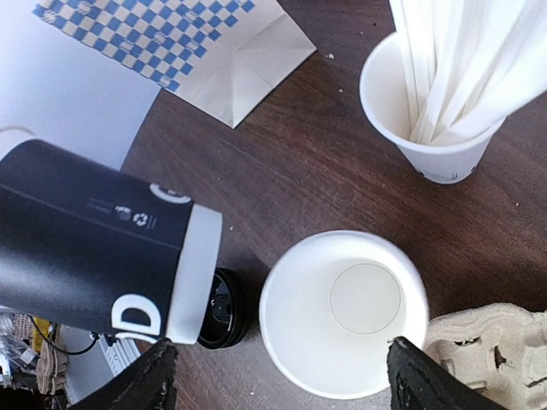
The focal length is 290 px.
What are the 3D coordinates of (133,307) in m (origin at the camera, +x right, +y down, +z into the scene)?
(-0.049, 0.035, 0.086)

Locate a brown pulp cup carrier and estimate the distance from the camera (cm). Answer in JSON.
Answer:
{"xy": [496, 350], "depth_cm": 16.0}

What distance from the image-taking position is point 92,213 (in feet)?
0.28

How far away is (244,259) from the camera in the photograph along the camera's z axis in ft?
1.05

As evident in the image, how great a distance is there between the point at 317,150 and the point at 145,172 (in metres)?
0.34

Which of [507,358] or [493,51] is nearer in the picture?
[493,51]

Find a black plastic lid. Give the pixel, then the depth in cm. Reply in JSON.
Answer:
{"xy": [220, 310], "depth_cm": 29.8}

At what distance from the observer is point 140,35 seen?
221 mm

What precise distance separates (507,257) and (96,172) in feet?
0.88

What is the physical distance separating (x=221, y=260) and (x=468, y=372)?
0.28 m

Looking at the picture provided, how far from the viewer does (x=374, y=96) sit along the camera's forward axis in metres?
0.16

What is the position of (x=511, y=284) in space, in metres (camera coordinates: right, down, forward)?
(0.182, 0.063, 0.169)

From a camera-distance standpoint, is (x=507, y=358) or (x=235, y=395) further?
(x=235, y=395)

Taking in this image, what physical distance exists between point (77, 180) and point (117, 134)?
22.06 inches

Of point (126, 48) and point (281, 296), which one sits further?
point (126, 48)

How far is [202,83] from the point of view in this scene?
0.982 ft

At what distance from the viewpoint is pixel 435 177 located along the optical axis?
0.20 meters

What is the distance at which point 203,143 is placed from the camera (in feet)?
1.33

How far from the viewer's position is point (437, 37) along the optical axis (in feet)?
0.41
